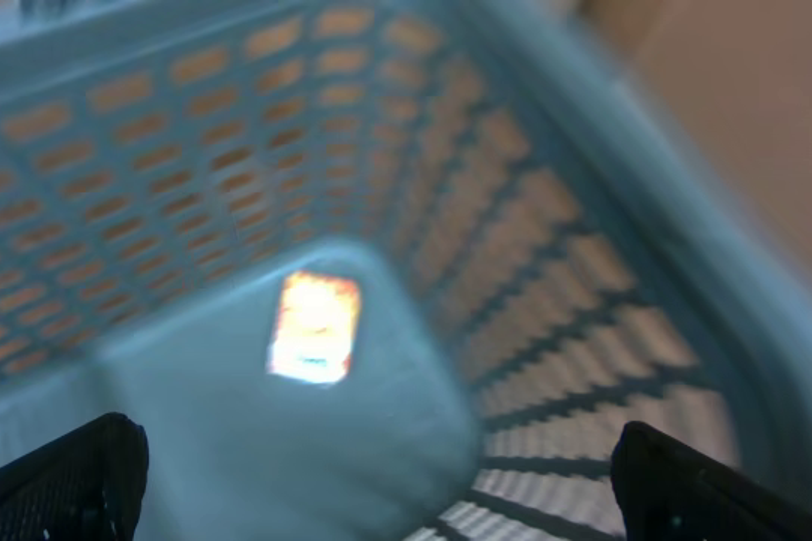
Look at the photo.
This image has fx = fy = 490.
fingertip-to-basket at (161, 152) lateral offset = 11.1 cm left
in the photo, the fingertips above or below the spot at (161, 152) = below
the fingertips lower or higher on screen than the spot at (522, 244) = lower
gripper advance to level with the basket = 18.2 cm
